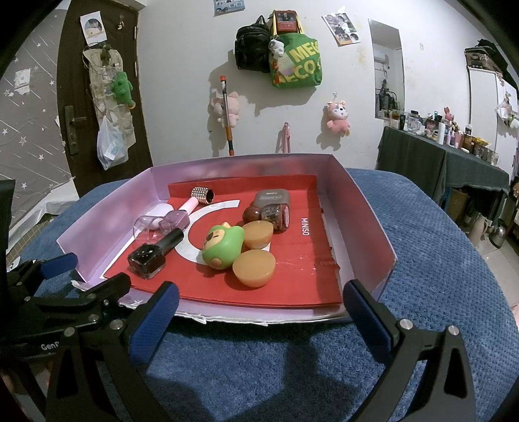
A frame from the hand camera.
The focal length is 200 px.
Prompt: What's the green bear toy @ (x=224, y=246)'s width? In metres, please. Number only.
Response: 0.035

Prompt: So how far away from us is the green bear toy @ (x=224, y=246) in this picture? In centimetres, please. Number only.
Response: 17.3

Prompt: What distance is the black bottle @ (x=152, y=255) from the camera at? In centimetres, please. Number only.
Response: 18.1

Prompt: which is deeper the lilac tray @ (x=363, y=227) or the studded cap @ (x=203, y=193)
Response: studded cap

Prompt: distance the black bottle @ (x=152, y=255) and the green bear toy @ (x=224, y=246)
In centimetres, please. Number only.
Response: 8.0

